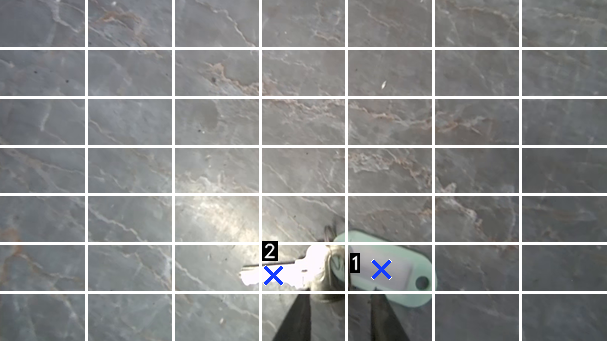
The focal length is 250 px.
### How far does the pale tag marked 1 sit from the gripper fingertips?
~2.8 centimetres

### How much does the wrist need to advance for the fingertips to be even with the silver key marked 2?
~2.1 centimetres

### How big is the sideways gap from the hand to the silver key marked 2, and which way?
3.0 centimetres left

